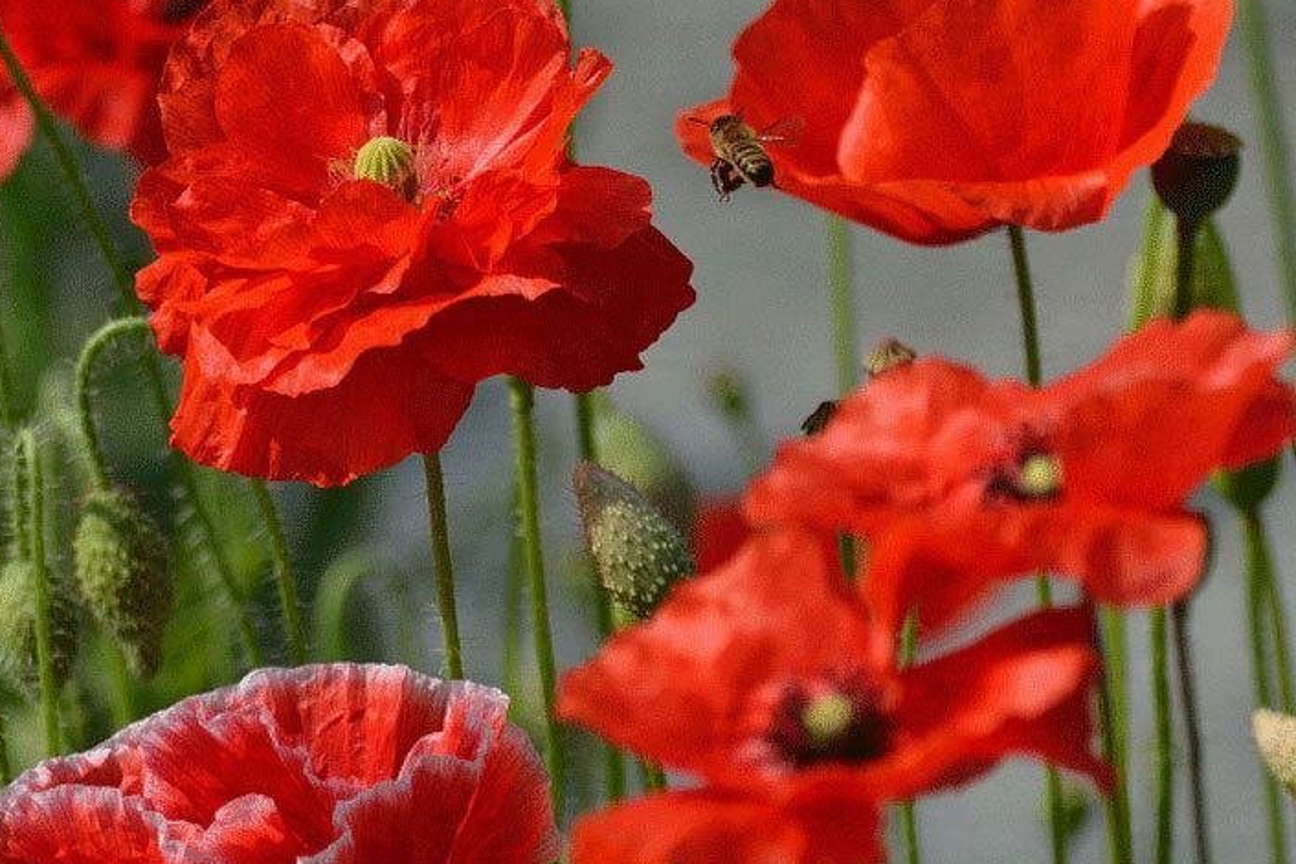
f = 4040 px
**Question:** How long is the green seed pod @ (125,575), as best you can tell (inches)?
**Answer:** 1.0

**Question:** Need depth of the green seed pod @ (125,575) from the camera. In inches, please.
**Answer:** 20.9

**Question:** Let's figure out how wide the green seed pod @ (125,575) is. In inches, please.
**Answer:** 0.5

